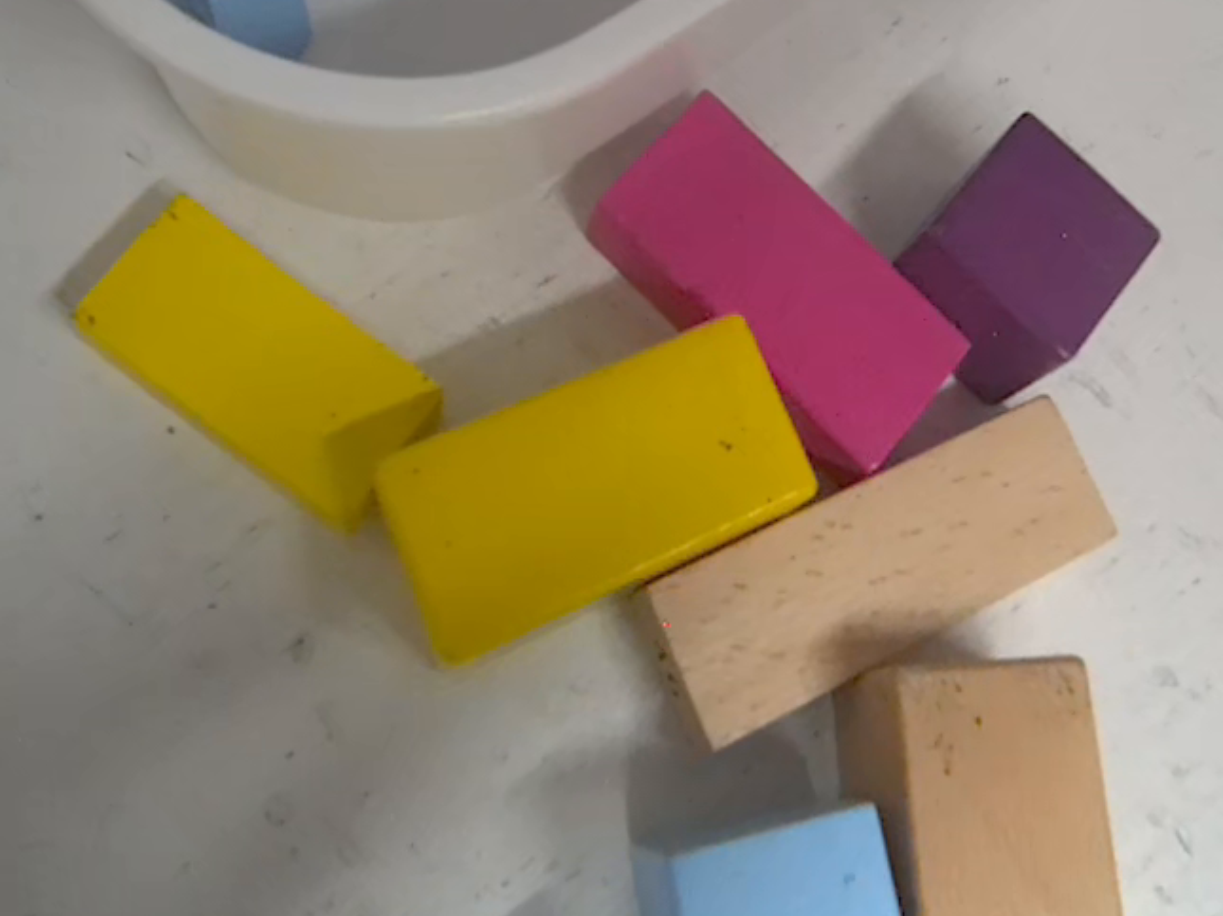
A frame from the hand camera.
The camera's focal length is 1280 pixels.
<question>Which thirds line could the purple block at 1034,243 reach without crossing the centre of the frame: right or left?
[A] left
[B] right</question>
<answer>B</answer>
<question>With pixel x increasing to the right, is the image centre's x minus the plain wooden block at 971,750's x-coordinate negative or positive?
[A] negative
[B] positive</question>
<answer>A</answer>
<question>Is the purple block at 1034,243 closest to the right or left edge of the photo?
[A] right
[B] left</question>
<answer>A</answer>
